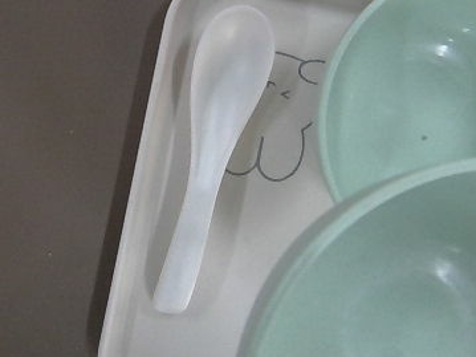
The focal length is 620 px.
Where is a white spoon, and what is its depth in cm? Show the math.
Pixel: (234, 56)
Endpoints: (170, 312), (246, 6)
Size in pixels = √((246 - 170)² + (312 - 6)²) = 315 px
Real size ≈ 14.5 cm
Distance = focal length · real size / size in pixels = 620 · 14.5 / 315 = 28.5 cm
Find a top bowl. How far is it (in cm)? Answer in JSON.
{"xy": [475, 59], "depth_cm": 29.6}
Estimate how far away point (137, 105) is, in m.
0.29
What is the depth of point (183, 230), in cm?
28.0
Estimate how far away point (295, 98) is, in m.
0.30
